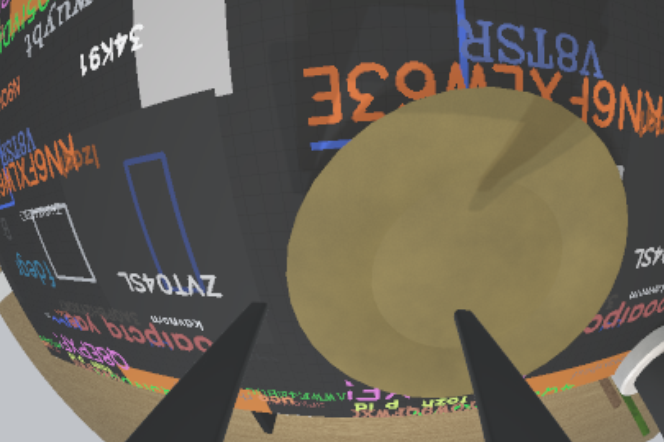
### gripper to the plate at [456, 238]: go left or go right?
right

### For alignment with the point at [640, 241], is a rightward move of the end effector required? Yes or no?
yes

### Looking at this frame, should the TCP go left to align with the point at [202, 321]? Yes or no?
yes

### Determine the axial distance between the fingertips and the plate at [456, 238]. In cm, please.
4.4

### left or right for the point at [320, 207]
left

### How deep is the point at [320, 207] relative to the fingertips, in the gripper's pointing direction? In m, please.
0.034

